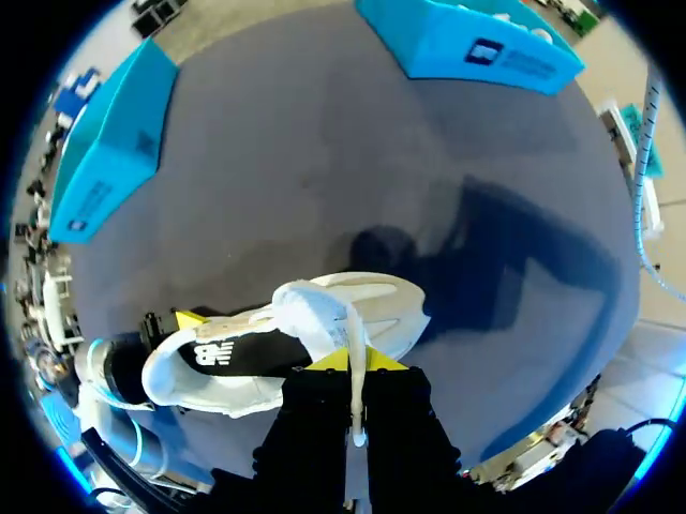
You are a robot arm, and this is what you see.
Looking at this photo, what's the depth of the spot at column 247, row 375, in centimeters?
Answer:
20.1 cm
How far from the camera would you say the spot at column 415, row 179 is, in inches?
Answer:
9.3 in
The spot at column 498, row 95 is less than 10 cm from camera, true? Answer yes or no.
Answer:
no
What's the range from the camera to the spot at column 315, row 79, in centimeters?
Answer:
23.3 cm
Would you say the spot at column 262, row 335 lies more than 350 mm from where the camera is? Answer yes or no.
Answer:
no
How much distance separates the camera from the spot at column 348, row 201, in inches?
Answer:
9.3 in
